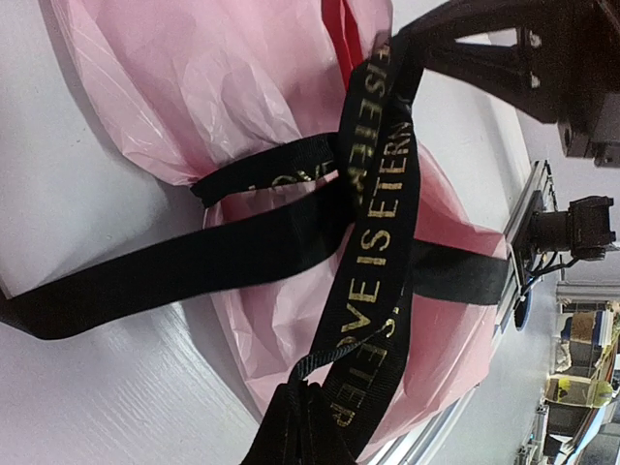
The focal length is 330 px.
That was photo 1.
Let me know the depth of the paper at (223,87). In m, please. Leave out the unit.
0.103

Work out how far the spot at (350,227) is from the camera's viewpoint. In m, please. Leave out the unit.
0.116

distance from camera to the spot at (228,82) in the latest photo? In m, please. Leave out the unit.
0.102

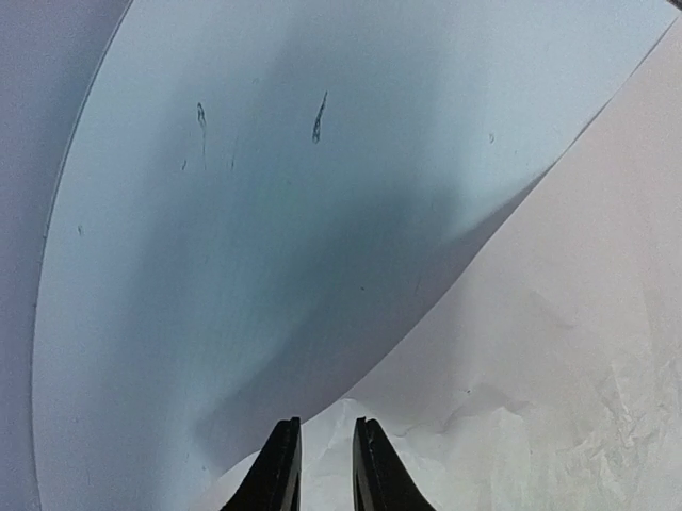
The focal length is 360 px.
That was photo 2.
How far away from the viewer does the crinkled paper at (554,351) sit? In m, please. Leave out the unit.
0.151

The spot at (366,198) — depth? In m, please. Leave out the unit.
0.164

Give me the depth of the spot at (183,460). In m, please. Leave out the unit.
0.168

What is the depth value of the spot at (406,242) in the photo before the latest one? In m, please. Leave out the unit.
0.094

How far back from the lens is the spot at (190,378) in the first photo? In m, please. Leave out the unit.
0.147

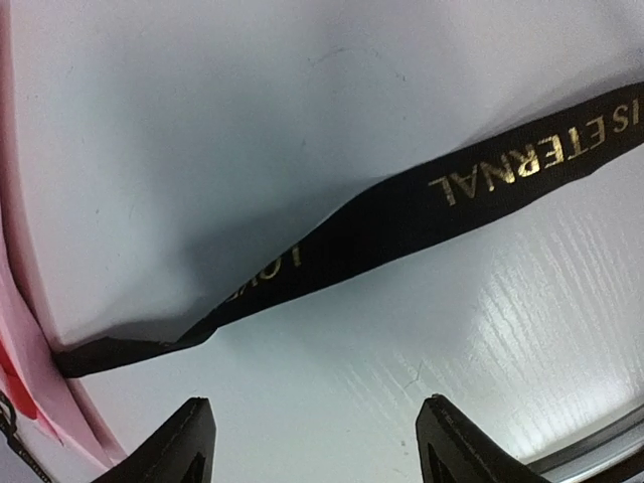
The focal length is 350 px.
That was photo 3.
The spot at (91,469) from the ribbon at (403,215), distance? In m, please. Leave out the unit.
0.429

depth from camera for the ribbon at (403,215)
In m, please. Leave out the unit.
0.109

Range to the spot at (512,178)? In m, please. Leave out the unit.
0.094

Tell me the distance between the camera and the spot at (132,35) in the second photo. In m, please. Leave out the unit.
0.184

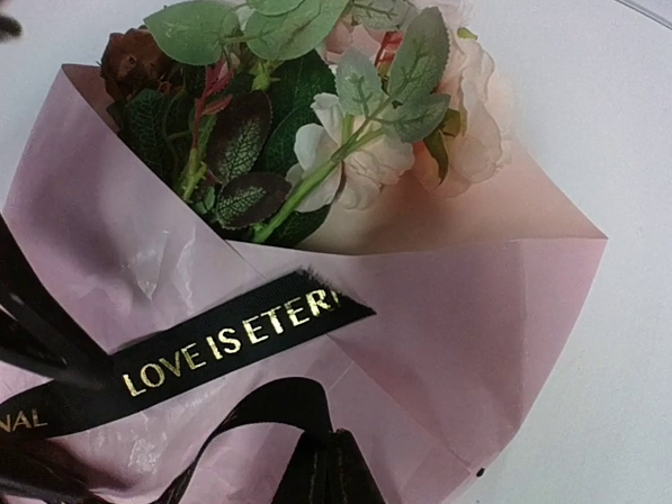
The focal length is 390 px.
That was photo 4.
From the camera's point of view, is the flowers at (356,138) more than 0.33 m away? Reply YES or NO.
NO

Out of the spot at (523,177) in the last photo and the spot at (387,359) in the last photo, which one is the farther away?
spot at (523,177) in the last photo

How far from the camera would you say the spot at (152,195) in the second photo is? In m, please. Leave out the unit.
0.175

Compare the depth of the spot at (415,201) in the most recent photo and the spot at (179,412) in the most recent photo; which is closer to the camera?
spot at (179,412) in the most recent photo

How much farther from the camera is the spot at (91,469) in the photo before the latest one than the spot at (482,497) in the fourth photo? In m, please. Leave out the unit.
0.140

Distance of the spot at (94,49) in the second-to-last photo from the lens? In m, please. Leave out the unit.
0.127

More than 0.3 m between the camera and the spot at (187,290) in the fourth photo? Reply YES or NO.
NO

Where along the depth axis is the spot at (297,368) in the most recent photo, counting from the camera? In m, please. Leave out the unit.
0.133

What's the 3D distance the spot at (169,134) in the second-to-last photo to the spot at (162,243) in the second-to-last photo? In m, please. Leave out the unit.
0.047

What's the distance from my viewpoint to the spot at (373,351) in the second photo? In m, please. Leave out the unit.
0.161

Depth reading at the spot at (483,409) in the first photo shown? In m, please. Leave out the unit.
0.332

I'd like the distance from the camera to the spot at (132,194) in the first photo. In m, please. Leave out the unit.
0.137

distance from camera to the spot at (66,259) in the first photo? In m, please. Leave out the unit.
0.117

